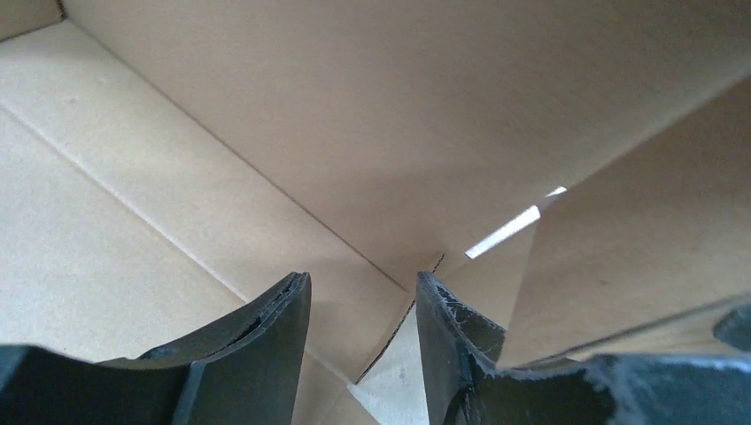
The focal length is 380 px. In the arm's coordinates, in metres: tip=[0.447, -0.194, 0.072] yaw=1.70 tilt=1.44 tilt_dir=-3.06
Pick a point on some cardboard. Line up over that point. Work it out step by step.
Cardboard: pixel (442, 108)
Where the gripper would land: (329, 322)
Gap right in the picture ≈ 0.009 m
Gap up in the picture ≈ 0.039 m
Picture right, in the arm's axes = (cos(yaw), sin(yaw)) = (cos(1.70), sin(1.70)) = (-0.129, 0.992)
Picture up, in the arm's axes = (-sin(yaw), cos(yaw)) = (-0.992, -0.129)
Move = gap right * picture right + gap up * picture up = 0.009 * (-0.129, 0.992) + 0.039 * (-0.992, -0.129) = (-0.040, 0.004) m
Goal = tip + move = (0.447, -0.194) + (-0.040, 0.004) = (0.407, -0.190) m
Length of the move = sqrt((-0.040)^2 + 0.004^2) = 0.040 m
Already lined up (within 0.02 m)? 0.040 >= 0.02, so no
